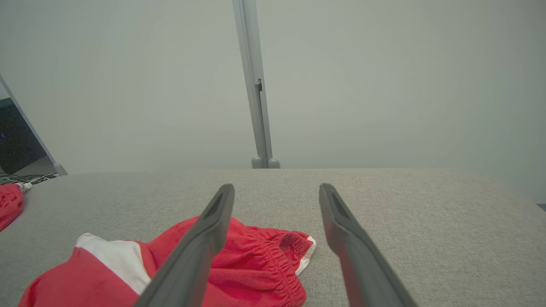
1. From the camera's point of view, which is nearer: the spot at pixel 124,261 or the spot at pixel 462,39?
In the comparison between the spot at pixel 124,261 and the spot at pixel 462,39, the closer to the camera is the spot at pixel 124,261.
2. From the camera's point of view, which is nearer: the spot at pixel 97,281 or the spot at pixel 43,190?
In the comparison between the spot at pixel 97,281 and the spot at pixel 43,190, the closer to the camera is the spot at pixel 97,281.
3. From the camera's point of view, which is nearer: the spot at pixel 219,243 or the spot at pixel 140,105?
In the comparison between the spot at pixel 219,243 and the spot at pixel 140,105, the closer to the camera is the spot at pixel 219,243.
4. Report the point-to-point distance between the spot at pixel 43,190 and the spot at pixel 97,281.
As the crow flies, the spot at pixel 43,190 to the spot at pixel 97,281 is 482 mm.
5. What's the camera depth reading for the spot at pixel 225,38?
The spot at pixel 225,38 lies at roughly 590 mm from the camera.
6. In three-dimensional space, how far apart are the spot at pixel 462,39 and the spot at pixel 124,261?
The distance from the spot at pixel 462,39 to the spot at pixel 124,261 is 770 mm.
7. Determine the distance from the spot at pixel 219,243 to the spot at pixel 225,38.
The spot at pixel 219,243 and the spot at pixel 225,38 sit about 658 mm from each other.
